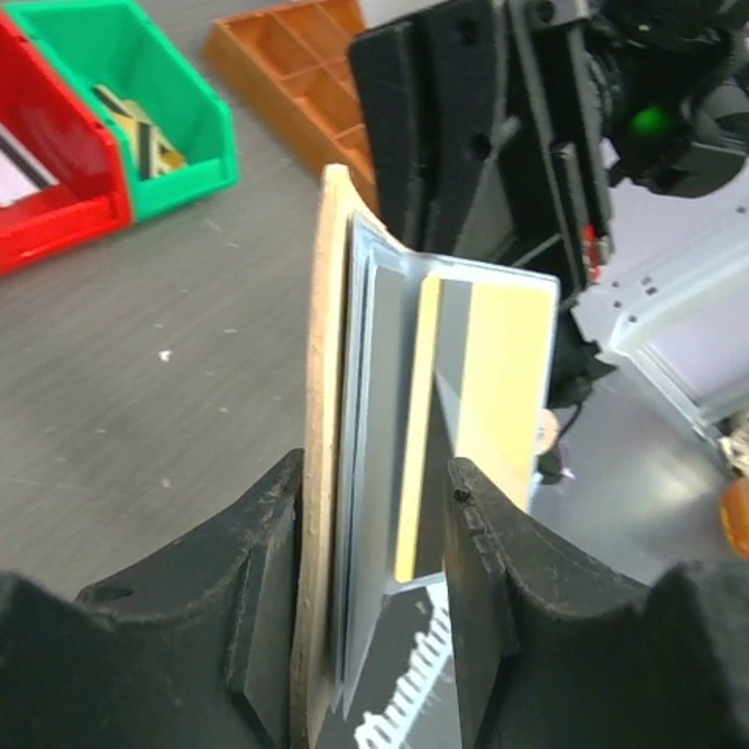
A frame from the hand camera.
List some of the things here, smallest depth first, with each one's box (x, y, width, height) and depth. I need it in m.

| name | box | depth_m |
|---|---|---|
| green plastic bin | [3, 0, 236, 223] | 0.596 |
| brown compartment tray | [204, 0, 172, 206] | 0.768 |

